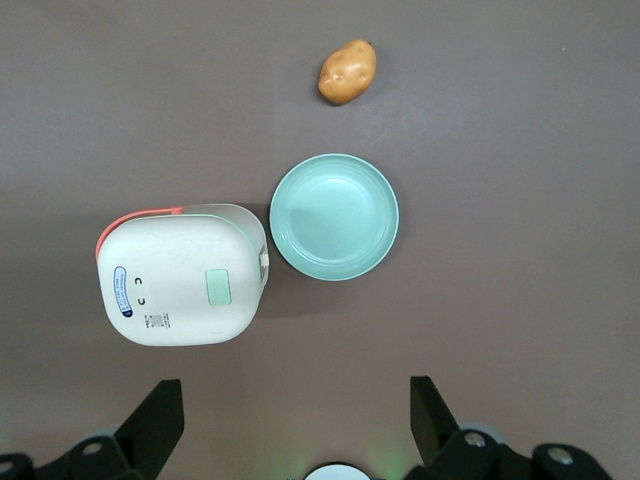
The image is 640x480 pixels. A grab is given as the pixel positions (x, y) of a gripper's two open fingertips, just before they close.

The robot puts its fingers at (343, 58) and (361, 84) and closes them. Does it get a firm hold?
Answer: No

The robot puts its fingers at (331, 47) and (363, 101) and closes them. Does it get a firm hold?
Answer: Yes

